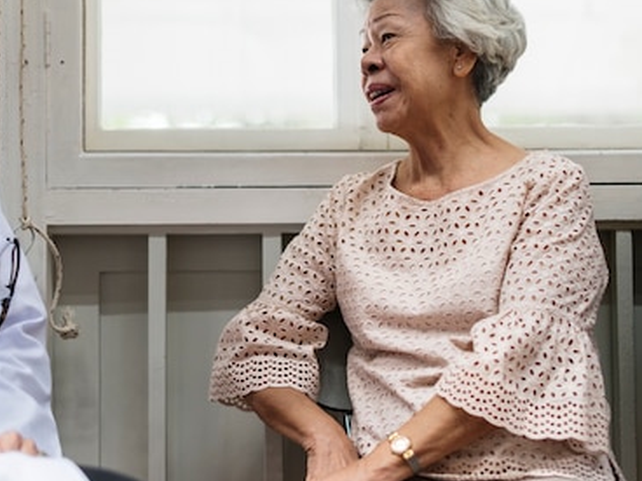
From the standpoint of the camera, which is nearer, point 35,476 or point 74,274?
point 35,476

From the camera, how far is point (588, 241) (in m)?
1.91

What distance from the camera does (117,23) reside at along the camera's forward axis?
90.8 inches

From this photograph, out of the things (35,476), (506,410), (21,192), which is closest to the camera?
(35,476)

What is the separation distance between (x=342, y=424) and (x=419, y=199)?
382mm

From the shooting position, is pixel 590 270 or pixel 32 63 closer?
pixel 590 270

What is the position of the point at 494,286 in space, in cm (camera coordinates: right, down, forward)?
(26, 7, 186)

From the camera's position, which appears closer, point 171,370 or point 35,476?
point 35,476

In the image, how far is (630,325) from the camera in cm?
223

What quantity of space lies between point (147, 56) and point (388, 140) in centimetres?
47

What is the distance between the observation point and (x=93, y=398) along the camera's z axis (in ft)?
7.51

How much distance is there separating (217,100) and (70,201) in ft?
1.08

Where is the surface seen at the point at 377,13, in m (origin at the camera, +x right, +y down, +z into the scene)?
(0.09, -0.37, 2.05)

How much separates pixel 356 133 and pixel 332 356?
48 cm

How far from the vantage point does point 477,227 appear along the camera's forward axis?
192 cm

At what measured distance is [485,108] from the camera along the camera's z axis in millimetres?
2327

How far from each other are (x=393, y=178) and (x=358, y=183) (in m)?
0.06

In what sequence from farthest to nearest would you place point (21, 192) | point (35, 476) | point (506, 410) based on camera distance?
point (21, 192), point (506, 410), point (35, 476)

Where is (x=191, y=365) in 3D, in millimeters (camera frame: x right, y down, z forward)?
(-238, 228, 2300)

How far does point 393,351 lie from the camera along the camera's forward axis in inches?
74.9

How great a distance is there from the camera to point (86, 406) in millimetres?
2287

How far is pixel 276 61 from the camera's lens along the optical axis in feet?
7.62

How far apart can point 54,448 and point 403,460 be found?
48 centimetres
